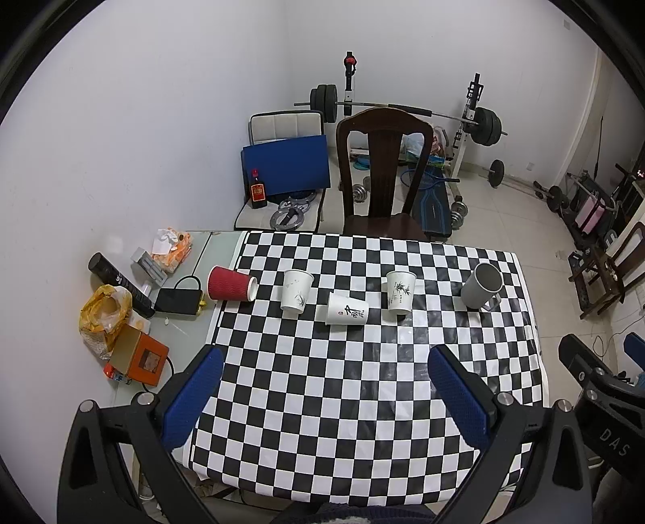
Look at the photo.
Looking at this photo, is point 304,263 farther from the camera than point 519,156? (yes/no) no
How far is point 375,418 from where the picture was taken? 43.4 cm
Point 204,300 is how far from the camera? 60.9 cm
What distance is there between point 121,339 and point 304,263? 51.4 cm
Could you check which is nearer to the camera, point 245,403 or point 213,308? point 245,403
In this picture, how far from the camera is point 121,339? 41.4 cm
